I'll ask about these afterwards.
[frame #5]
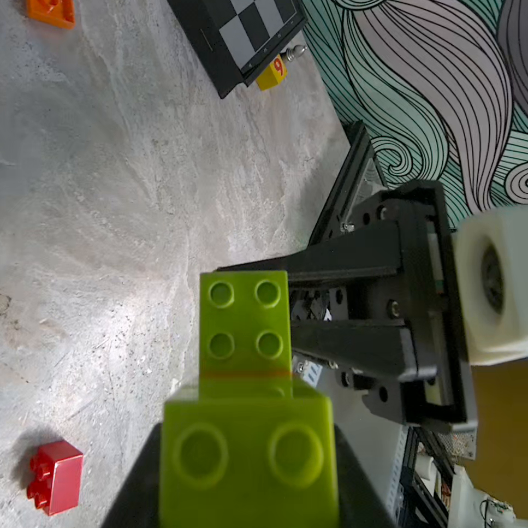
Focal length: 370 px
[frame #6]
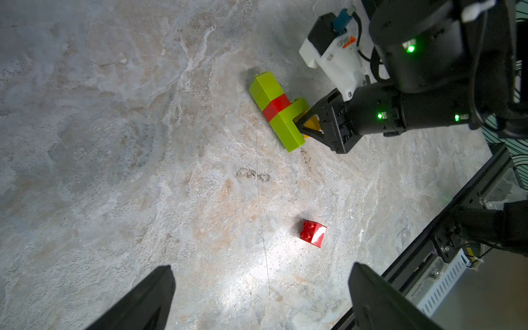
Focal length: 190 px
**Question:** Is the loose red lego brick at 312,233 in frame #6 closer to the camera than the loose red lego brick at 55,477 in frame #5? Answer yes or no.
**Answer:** No

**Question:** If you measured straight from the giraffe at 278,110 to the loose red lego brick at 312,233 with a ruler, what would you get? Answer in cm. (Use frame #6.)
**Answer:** Approximately 18.4 centimetres

